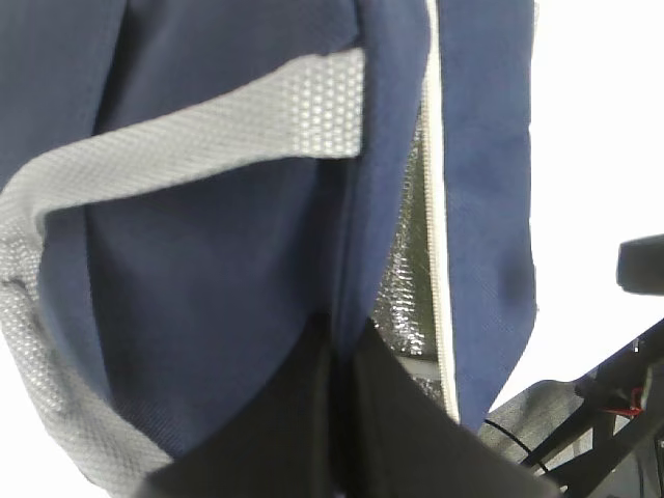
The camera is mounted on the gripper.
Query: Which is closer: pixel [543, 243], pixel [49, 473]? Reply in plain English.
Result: Pixel [49, 473] is nearer the lens.
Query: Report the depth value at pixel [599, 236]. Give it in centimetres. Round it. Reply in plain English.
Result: 45cm, roughly.
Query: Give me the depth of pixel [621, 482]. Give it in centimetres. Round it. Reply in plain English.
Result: Close to 50cm.
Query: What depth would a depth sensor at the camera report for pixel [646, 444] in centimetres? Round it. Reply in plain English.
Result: About 50cm.
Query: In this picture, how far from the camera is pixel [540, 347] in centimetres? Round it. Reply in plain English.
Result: Approximately 44cm.
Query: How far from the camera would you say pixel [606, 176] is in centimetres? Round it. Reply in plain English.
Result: It's roughly 44cm from the lens.
